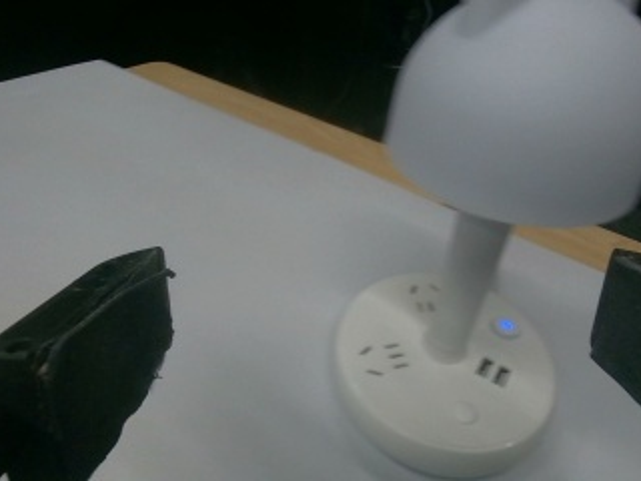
Find the real distance, not the image one, between the small blue light at pixel (507, 325) and the spot at pixel (559, 231). A rough figure will do. Use a full sentence.
Answer: The Euclidean distance from the small blue light at pixel (507, 325) to the spot at pixel (559, 231) measures 217 millimeters.
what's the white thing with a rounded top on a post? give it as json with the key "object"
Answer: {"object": "desk lamp"}
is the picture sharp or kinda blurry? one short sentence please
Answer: it's a bit blurry and grainy.
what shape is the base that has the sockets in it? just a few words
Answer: round, like a thick disc
The spot at pixel (65, 317) or the small blue light at pixel (507, 325): which one is nearer the camera? Use a full sentence.
Answer: Of the spot at pixel (65, 317) and the small blue light at pixel (507, 325), the lower depth value goes to the spot at pixel (65, 317).
